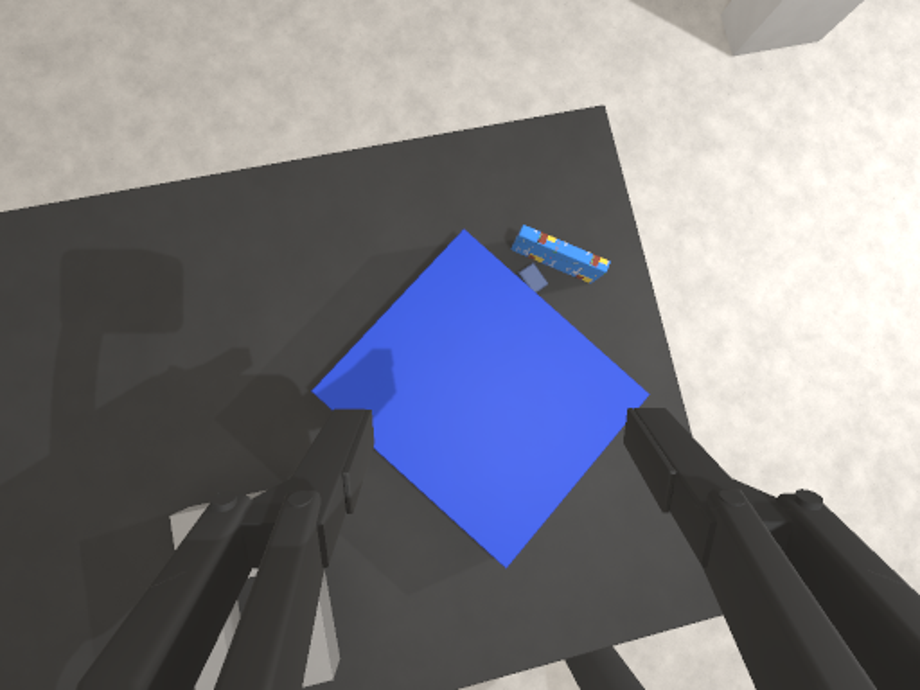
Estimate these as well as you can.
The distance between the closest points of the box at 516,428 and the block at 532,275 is 0.7 cm.
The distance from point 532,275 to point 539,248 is 3.4 cm.
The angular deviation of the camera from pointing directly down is 7 degrees.
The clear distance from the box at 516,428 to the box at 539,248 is 3.0 cm.
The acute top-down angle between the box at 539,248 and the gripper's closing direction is 23 degrees.
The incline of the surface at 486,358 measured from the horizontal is 0 degrees.
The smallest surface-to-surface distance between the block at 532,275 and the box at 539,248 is 0.7 cm.
